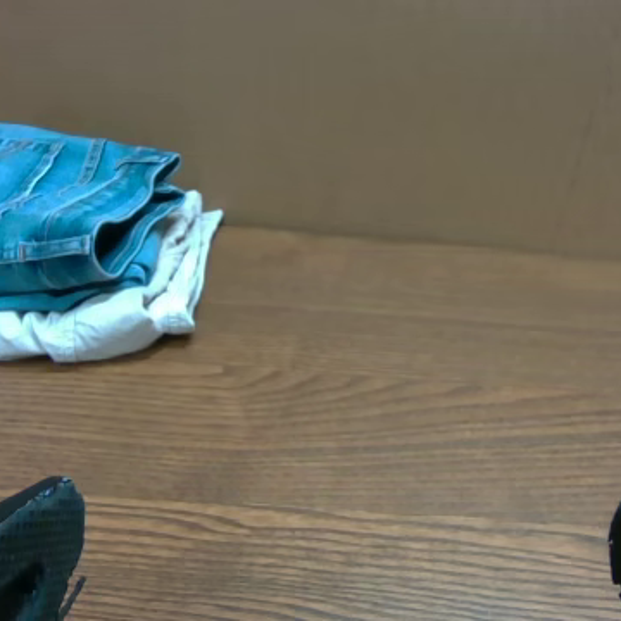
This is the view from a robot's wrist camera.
Distance from the fingertips to the cloth located at (106, 328): three hundred twenty-five millimetres.
